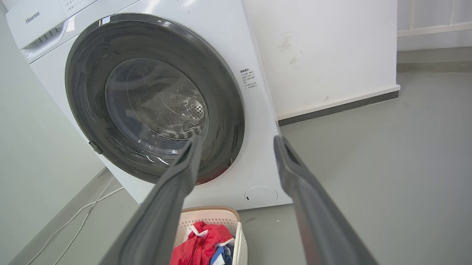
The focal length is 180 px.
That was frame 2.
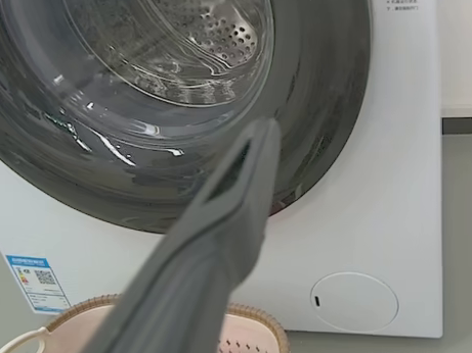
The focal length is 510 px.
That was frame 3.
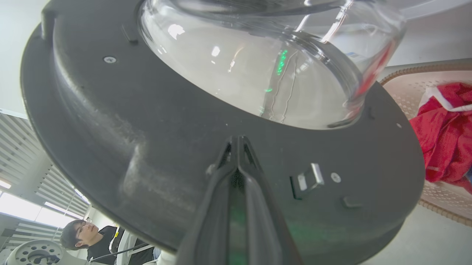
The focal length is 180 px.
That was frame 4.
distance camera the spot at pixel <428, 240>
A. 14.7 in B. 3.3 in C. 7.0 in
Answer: A
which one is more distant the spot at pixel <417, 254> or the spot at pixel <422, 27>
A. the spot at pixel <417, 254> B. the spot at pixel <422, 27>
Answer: A
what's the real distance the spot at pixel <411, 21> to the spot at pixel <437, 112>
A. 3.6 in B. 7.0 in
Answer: B
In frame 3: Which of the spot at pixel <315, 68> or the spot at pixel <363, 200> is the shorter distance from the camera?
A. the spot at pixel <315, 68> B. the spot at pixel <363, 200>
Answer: A
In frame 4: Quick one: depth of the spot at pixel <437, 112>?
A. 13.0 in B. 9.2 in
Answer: A
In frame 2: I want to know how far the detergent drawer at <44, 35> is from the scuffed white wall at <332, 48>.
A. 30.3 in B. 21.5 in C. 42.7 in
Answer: C
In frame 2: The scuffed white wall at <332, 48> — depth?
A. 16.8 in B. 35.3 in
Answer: B
